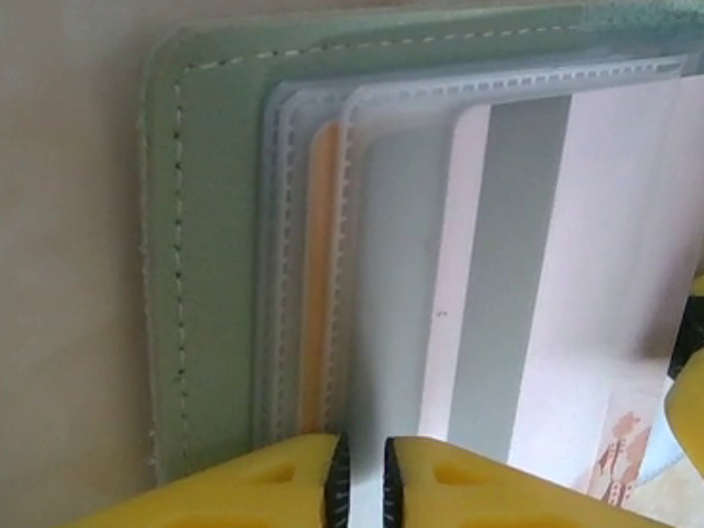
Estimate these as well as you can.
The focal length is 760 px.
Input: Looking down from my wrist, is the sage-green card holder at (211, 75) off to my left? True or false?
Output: true
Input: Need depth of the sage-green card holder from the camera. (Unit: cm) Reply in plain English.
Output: The camera is separated from the sage-green card holder by 6.8 cm.
